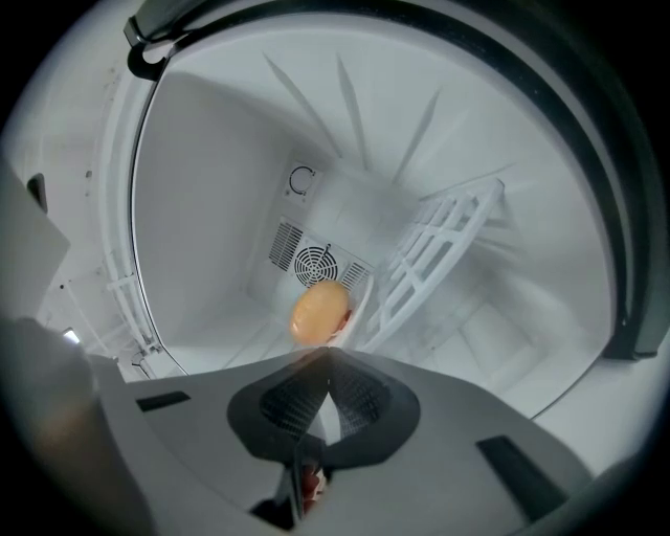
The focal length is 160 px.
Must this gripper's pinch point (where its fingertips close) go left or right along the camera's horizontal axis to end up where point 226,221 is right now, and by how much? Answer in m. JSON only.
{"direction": "left", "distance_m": 0.147}

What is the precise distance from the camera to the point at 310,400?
3.33 inches

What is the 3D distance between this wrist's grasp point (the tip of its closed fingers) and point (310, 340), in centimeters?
8.3

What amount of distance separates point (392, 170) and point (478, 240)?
13.4 centimetres

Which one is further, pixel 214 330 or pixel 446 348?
pixel 214 330

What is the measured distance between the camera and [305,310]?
0.18 meters

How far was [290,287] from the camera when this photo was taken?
312 mm

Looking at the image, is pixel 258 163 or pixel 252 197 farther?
pixel 252 197

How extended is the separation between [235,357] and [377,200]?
35.8 centimetres

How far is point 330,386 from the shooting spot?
4.06 inches

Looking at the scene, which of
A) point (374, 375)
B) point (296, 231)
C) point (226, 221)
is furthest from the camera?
point (296, 231)

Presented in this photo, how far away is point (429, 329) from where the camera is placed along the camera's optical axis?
258 millimetres

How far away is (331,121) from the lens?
0.313 ft

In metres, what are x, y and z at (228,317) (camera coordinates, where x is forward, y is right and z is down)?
(0.293, -0.219, 0.103)

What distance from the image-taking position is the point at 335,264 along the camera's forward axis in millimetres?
270

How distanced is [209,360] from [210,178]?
0.28 meters

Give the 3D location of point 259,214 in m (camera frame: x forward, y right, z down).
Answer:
(0.257, -0.129, -0.097)

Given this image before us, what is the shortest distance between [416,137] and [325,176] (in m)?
0.19

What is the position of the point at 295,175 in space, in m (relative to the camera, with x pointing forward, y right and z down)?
(0.237, -0.061, -0.155)

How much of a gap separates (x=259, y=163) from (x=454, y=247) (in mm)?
246

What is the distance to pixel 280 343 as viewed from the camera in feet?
1.01

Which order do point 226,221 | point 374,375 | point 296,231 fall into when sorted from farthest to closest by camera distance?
point 296,231 > point 226,221 > point 374,375

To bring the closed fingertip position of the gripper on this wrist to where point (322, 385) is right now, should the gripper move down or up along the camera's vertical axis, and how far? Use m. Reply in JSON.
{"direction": "down", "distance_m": 0.031}

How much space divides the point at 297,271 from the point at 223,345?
20.0 cm

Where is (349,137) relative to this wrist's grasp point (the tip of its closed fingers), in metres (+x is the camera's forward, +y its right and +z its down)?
(0.005, 0.021, -0.165)

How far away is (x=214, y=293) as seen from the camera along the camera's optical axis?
10.09 inches

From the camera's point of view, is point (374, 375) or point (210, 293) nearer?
point (374, 375)
